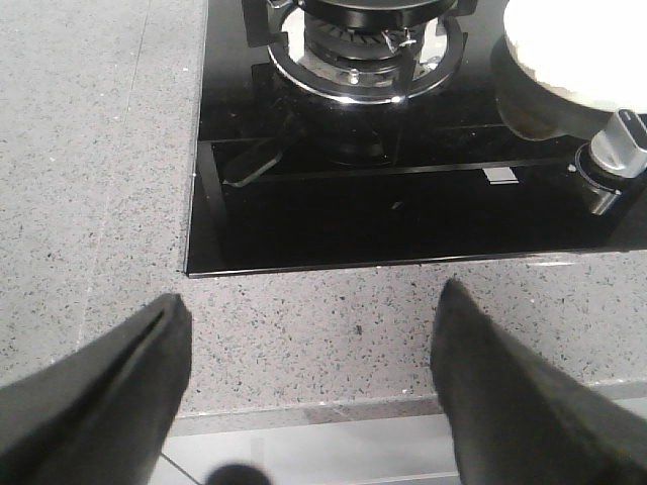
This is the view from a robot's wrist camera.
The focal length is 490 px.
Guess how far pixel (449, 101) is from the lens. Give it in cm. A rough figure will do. 42 cm
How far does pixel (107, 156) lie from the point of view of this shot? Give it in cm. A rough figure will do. 38 cm
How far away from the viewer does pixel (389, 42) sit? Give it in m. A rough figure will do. 0.39 m
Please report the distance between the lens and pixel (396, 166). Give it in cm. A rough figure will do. 38 cm
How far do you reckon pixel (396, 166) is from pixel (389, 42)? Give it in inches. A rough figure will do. 4 in
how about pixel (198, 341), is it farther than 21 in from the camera No
